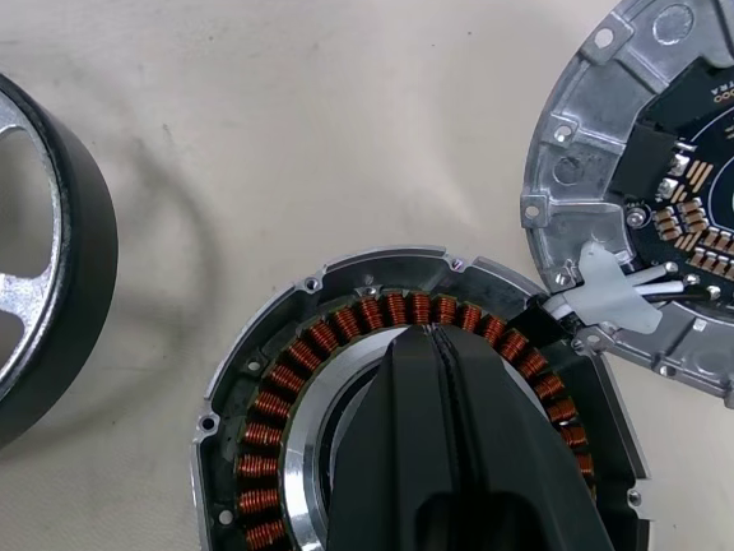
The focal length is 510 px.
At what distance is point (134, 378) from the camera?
11.1 centimetres

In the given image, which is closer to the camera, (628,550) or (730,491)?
(628,550)

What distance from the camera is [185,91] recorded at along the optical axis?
144 mm

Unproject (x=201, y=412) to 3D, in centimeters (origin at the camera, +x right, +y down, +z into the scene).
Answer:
(-2.9, 2.4, 8.8)

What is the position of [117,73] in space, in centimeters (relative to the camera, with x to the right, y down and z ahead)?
(-7.0, -5.7, 14.2)

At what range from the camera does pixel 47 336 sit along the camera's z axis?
0.267ft

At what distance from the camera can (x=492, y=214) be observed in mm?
149

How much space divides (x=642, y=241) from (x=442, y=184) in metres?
0.062

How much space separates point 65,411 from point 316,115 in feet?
0.328

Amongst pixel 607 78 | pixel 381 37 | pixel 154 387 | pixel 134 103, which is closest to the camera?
pixel 607 78

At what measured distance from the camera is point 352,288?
0.353 ft

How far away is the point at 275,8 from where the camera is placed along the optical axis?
16.2 centimetres

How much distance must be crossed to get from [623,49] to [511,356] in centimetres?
6.2

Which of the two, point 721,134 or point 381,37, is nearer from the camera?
point 721,134

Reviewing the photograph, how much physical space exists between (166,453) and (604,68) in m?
0.113

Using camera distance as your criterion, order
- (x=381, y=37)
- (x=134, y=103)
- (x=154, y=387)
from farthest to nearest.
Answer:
(x=381, y=37) → (x=134, y=103) → (x=154, y=387)

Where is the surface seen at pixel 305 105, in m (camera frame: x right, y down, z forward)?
(-0.018, -0.050, 0.150)

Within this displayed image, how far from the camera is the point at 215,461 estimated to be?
8.9cm

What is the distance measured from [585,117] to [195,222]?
3.63 inches

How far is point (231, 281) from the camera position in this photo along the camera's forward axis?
0.408 feet

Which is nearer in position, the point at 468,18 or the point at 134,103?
the point at 134,103

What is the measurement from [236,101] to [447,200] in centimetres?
6.7

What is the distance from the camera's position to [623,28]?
3.20 inches
